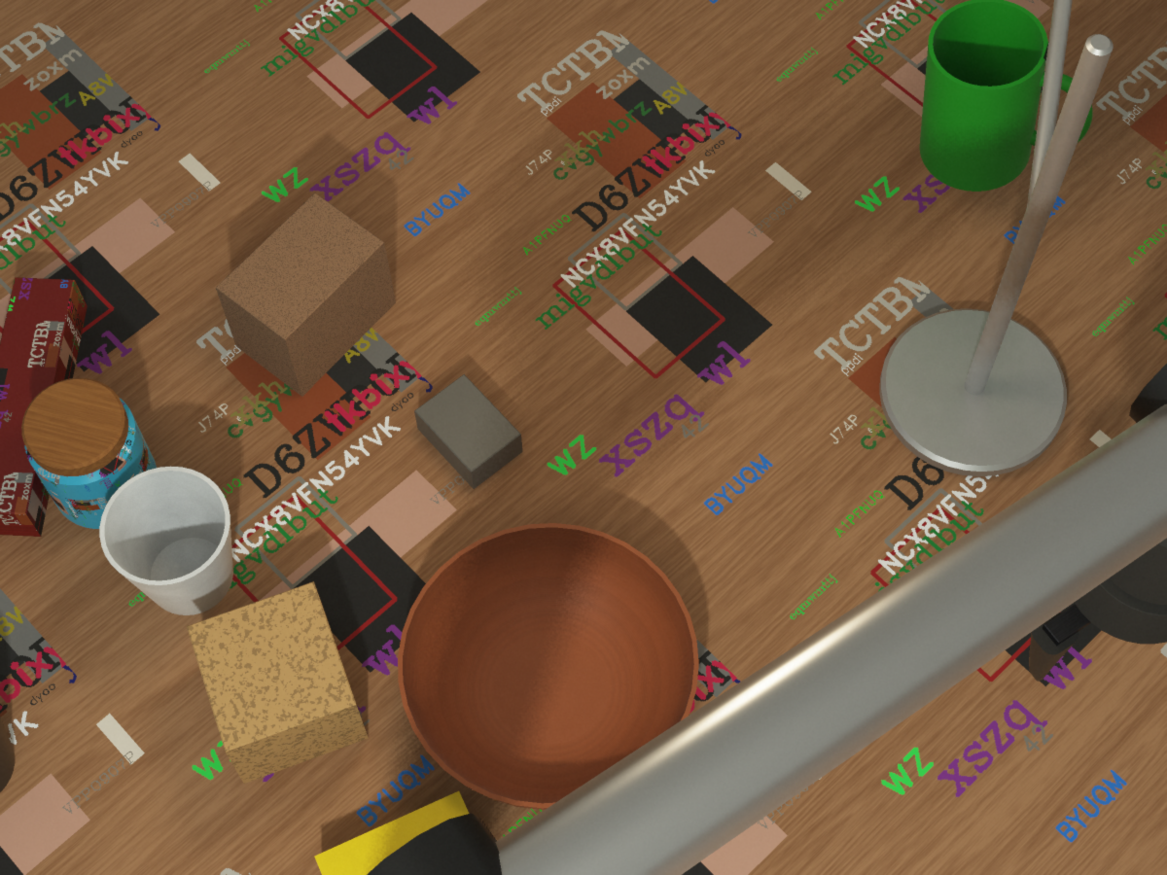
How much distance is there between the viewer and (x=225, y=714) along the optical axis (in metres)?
1.172

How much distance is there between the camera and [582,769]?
1.214 meters

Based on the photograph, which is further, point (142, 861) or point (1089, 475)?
point (142, 861)

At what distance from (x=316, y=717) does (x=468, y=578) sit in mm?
143

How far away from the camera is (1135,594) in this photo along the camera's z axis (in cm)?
97.2

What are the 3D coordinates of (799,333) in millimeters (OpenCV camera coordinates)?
(155, -74, 1368)

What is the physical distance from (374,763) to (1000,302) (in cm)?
49.9

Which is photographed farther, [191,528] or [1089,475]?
[191,528]

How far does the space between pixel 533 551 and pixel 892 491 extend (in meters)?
0.255

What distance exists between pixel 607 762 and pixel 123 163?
59.6cm

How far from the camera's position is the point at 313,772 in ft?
4.023

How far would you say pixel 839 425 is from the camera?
1335mm

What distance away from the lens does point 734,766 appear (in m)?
0.725

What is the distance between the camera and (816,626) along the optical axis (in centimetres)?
126.8

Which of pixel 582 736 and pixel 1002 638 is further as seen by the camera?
pixel 582 736

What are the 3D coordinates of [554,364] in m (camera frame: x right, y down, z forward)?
(-0.020, -0.052, 1.359)

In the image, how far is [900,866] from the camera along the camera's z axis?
1.195 meters
